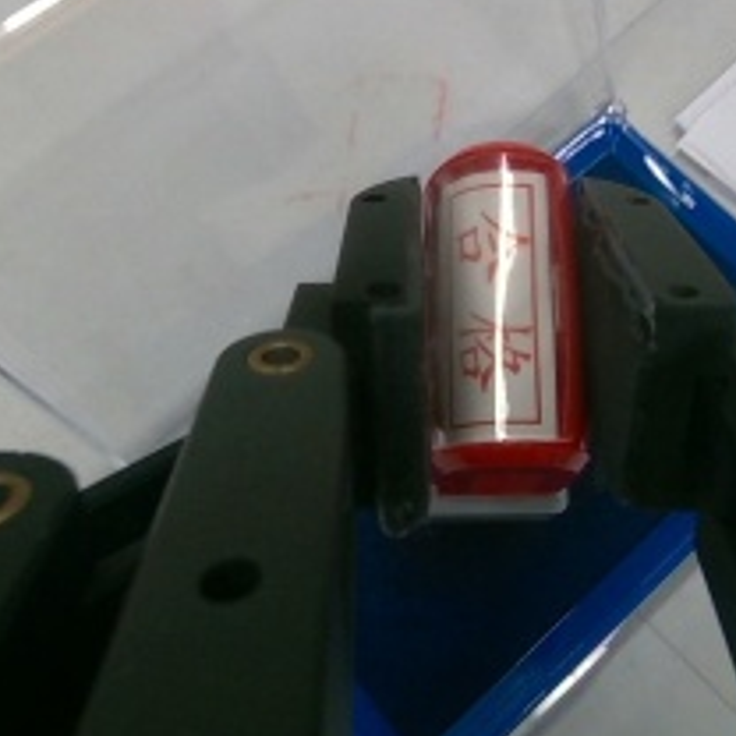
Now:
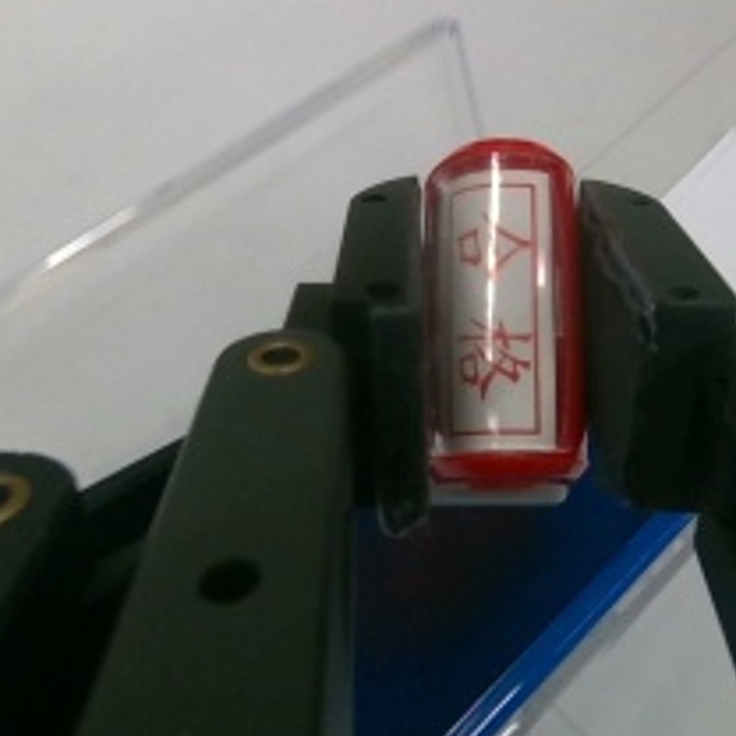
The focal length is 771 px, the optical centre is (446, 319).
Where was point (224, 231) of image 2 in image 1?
[246, 48]
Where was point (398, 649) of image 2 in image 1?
[463, 556]
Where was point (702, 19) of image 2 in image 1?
out of view
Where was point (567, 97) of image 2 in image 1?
out of view
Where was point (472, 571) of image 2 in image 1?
hidden
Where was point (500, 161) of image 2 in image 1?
moved
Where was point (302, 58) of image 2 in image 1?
out of view
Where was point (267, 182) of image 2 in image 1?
out of view
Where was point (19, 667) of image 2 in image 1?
on the gripper
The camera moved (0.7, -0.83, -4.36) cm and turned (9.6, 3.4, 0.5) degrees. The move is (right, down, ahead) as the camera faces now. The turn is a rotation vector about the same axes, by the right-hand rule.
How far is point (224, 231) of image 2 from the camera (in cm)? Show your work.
In image 1: (246, 48)
Lens distortion: small
With the camera's turn undone = (246, 48) rotated by (-9.6, -3.4, -0.5) degrees = (204, 185)
Shift in y = 185 - 231 = -46 px
Pixels from centre = 185 - 319 = -134 px
Depth = (focal length × move down - pixels from centre × move ahead) / shift = (771 × (-0.83) - (-134) × (-4.36)) / (-46) = (-639.93 - 584.24) / (-46) = -1224.17 / (-46) = 26.6 cm
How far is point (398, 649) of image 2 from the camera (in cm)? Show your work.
In image 1: (463, 556)
Lens distortion: small
With the camera's turn undone = (463, 556) rotated by (-9.6, -3.4, -0.5) degrees = (420, 707)
Shift in y = 707 - 649 = 58 px
Pixels from centre = 707 - 319 = 388 px
Depth = (focal length × move down - pixels from centre × move ahead) / shift = (771 × (-0.83) - 388 × (-4.36)) / 58 = (-639.93 - (-1691.68)) / 58 = 1051.75 / 58 = 18.1 cm
